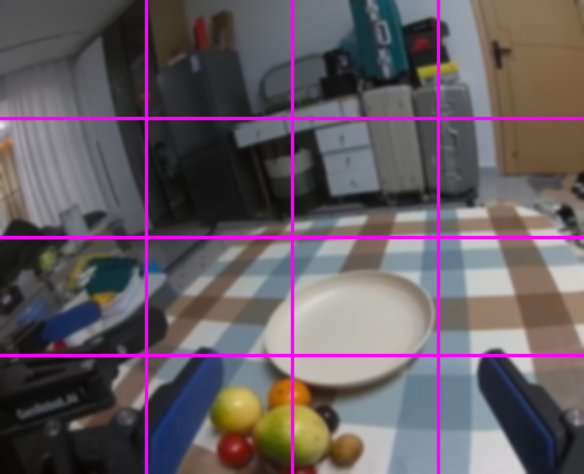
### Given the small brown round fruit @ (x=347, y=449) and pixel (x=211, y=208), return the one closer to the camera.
The small brown round fruit @ (x=347, y=449).

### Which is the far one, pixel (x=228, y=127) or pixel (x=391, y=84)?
Pixel (x=228, y=127).

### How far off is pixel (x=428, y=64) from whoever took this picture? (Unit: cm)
158 cm.

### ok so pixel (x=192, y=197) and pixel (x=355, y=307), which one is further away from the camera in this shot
Pixel (x=192, y=197).

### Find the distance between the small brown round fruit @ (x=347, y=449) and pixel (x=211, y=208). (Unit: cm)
254 cm.

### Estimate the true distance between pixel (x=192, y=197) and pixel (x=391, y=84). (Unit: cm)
182 cm.

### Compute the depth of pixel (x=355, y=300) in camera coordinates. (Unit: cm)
40 cm.

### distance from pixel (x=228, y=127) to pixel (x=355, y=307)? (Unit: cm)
222 cm.

